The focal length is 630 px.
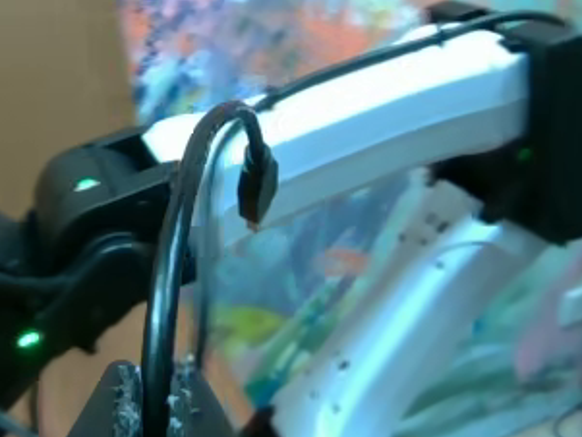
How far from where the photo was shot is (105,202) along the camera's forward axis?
0.856ft

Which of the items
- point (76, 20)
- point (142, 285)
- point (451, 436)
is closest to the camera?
point (142, 285)

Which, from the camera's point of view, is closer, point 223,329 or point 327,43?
point 327,43

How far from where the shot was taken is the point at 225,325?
43.53 inches

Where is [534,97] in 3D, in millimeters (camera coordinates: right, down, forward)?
(119, -61, 339)

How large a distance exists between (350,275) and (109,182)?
3.083 ft

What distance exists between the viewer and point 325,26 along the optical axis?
93.5cm

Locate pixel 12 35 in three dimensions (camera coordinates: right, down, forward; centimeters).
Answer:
(-33.9, -22.4, 71.0)

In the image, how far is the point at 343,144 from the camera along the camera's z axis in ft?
1.03

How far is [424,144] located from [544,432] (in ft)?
4.94

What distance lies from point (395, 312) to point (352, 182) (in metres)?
0.11

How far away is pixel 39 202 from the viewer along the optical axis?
28.6 cm

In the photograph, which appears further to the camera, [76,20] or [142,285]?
[76,20]

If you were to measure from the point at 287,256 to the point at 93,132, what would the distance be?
0.42 meters

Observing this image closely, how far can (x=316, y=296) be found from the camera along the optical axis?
1.18 metres

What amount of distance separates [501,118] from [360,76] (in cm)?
7.5

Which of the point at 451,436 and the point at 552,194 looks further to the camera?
the point at 451,436

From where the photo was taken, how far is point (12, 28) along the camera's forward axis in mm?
707

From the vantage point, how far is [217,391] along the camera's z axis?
0.69 metres

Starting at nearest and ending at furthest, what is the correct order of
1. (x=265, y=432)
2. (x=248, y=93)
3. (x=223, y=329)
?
(x=265, y=432), (x=248, y=93), (x=223, y=329)

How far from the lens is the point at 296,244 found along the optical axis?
42.92 inches

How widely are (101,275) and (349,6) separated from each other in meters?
0.78

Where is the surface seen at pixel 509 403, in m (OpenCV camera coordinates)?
(0.481, 0.416, 1.585)
